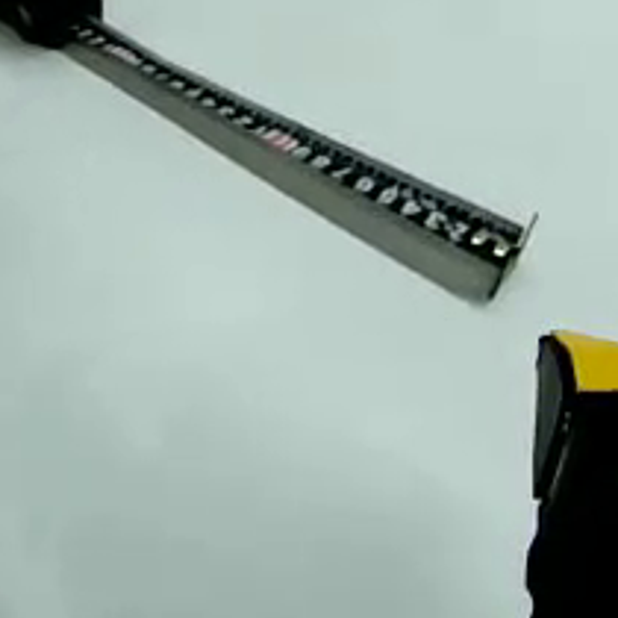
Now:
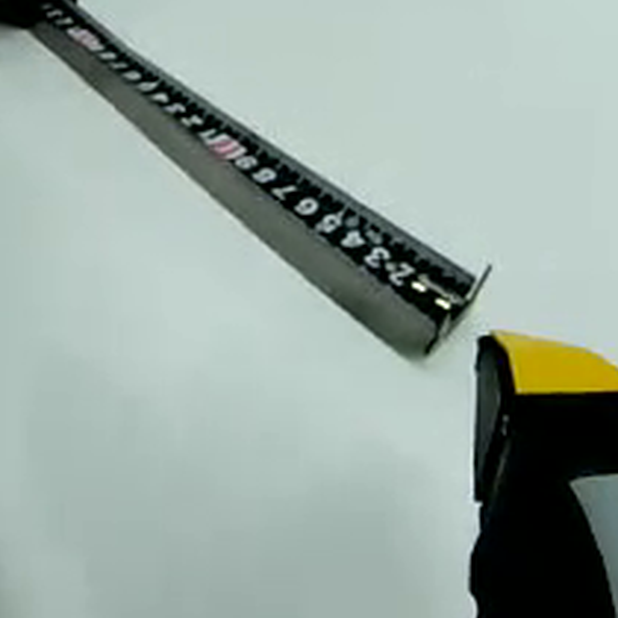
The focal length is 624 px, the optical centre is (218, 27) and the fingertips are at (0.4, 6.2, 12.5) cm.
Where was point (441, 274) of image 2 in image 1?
[494, 227]
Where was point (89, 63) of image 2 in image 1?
[128, 76]
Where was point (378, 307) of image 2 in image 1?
[440, 263]
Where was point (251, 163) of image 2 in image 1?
[306, 152]
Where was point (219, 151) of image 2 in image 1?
[274, 145]
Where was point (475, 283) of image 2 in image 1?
[523, 232]
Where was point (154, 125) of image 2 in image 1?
[205, 127]
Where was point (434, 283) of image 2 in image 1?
[491, 235]
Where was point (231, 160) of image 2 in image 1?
[287, 152]
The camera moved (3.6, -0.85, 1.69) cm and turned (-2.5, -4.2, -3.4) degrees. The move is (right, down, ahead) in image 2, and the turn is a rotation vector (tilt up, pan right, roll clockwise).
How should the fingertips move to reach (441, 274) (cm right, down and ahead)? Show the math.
Match in image 1: (494, 227)
Lens distortion: too large to triangulate
Depth ≈ 16.9 cm
Right of the camera ≈ 6.7 cm
Down from the camera ≈ 7.4 cm
From the fingertips = (right, down, depth) - fingertips = (6.7, 7.4, 16.9) - (0.4, 6.2, 12.5) = (6.3, 1.2, 4.4) cm
Would closing now pinch that exact spot? no
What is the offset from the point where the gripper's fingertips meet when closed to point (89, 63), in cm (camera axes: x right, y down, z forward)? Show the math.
Match in image 1: (128, 76)
Lens distortion: small
Corrected for the turn = (128, 76) rotated by (2.5, 4.2, 3.4) degrees = (173, 44)
Parallax in x = 173 - 89 = 84 px
Pixels from centre = 173 - 218 = -45 px
Depth = (focal length * move right - pixels from centre * move ahead) / parallax = (624 * 3.6 - (-45) * 1.69) / 84 = (2246.4 - (-76.05)) / 84 = 2322.45 / 84 = 27.6 cm
Right of the camera = (x - centre x) * depth / focal length = (89 - 218) * 27.6 / 624 = -5.7 cm
Down from the camera = (y - centre y) * depth / focal length = (63 - 27) * 27.6 / 624 = 1.6 cm
From the fingertips = (right, down, depth) - fingertips = (-5.7, 1.6, 27.6) - (0.4, 6.2, 12.5) = (-6.1, -4.6, 15.1) cm
Would closing now pinch that exact spot? no
